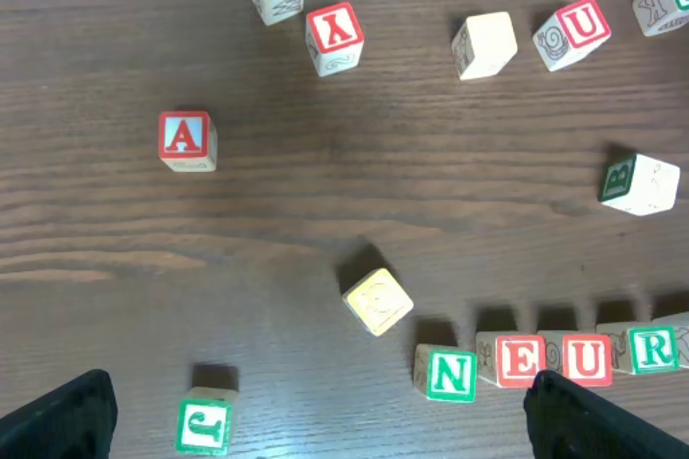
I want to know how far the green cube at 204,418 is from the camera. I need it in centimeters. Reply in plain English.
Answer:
The green cube at 204,418 sits about 25 centimeters away.
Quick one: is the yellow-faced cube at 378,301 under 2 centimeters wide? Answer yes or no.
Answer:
no
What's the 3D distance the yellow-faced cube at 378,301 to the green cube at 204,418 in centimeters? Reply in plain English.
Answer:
Around 12 centimeters, point to point.
